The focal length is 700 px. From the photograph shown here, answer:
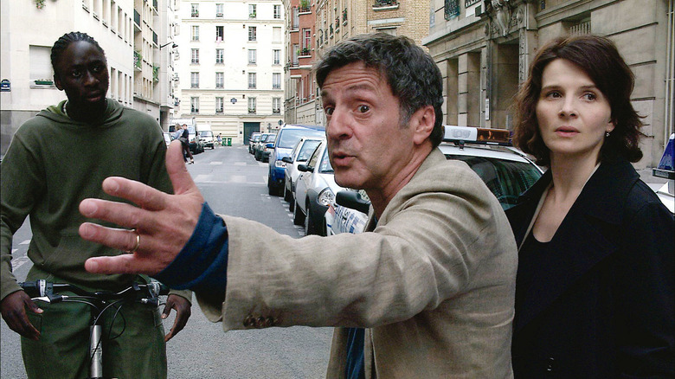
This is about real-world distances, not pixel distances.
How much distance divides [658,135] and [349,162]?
10.7 m

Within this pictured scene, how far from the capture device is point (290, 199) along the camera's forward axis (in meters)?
17.4

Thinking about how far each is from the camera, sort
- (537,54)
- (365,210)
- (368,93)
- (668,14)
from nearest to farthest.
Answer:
1. (368,93)
2. (537,54)
3. (365,210)
4. (668,14)

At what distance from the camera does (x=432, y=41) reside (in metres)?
24.1

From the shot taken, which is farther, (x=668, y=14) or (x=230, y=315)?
(x=668, y=14)

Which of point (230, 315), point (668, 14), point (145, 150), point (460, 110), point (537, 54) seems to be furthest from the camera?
point (460, 110)

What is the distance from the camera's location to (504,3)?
17.2 metres

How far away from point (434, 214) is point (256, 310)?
401 mm

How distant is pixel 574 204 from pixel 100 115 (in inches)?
72.5

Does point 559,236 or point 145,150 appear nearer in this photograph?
point 559,236

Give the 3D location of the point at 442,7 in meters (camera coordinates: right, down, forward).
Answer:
(3.48, -6.02, 23.22)

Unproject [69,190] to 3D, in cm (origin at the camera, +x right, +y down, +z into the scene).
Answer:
(-104, 1, 274)

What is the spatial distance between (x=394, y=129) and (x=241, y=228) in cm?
69

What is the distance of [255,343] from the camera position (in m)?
6.20

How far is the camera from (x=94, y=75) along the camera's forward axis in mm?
2820

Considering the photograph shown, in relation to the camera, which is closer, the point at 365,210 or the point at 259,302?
the point at 259,302

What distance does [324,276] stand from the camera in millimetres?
1187

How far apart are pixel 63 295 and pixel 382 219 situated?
1.59 meters

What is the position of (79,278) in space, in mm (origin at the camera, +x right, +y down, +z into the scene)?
(-1002, 344, 2725)

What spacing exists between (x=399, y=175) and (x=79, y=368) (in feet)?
5.26

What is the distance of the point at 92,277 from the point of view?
2.73m

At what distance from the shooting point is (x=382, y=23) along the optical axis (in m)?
35.6

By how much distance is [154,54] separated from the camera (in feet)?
210
